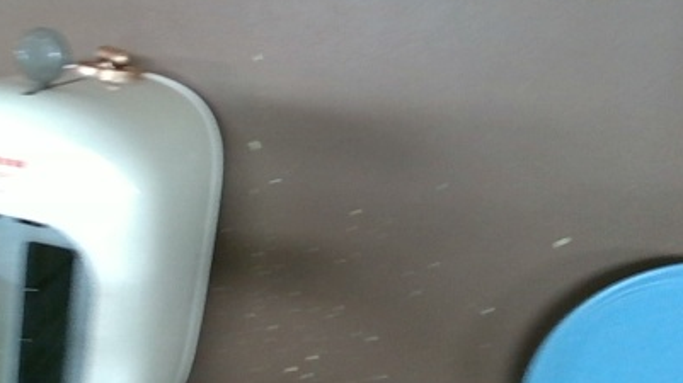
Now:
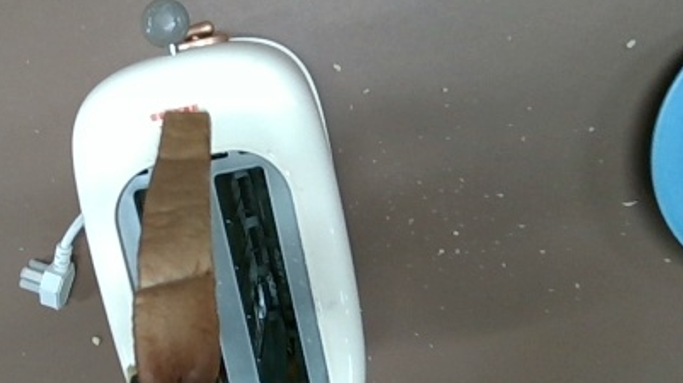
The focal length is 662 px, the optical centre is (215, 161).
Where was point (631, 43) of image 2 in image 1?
[561, 242]
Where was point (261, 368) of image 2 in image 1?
out of view
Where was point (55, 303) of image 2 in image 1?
out of view
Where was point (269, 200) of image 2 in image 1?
[75, 290]
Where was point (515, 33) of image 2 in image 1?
[449, 183]
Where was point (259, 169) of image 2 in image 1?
[75, 254]
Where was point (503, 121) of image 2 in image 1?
[402, 267]
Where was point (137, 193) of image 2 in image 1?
out of view
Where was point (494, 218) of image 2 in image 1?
[356, 358]
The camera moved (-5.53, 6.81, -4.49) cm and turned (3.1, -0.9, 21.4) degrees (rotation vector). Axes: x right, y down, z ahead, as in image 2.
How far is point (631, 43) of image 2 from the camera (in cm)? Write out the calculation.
Match in image 1: (561, 242)
Lens distortion: small
Without the rotation = (561, 242) rotated by (-3.1, 0.9, -21.4) degrees = (588, 143)
Parallax in y = 143 − 43 = 100 px
Pixels from centre = 143 − 161 = -18 px
Depth = (focal length × move down − pixels from centre × move ahead) / parallax = (662 × 6.81 − (-18) × (-4.49)) / 100 = (4508.22 − 80.82) / 100 = 4427.4 / 100 = 44.3 cm
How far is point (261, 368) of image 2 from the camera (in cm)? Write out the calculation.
Match in image 1: out of view, so can't triangulate
Estimated depth ≈ 34.5 cm
